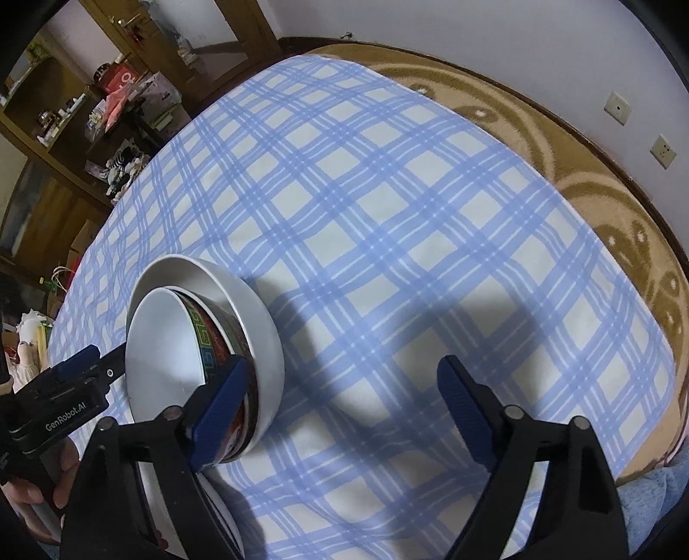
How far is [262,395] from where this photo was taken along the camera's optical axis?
0.12 meters

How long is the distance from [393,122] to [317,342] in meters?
0.21

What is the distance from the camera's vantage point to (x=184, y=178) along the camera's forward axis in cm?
27.6

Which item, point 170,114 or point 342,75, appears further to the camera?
point 170,114

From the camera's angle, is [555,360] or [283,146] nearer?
[555,360]

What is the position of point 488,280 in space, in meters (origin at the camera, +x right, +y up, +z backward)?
(0.092, 0.004, -0.151)

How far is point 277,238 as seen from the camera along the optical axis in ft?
0.67

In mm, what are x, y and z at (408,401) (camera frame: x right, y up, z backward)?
(38, -68, -142)

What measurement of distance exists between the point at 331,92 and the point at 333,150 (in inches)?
4.39

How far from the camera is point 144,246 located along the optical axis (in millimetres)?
265

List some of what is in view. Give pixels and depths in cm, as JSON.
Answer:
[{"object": "red-and-green patterned bowl", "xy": [215, 344], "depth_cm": 11.7}, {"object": "larger white bowl", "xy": [258, 328], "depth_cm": 13.4}]

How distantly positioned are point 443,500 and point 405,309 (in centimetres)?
13.3

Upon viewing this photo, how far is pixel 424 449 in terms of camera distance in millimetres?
133

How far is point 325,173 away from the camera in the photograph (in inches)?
8.29

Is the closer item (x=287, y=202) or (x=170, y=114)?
(x=287, y=202)

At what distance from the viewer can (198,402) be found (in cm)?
7.2

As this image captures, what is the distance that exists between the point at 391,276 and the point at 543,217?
130 mm

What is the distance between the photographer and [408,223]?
0.592ft
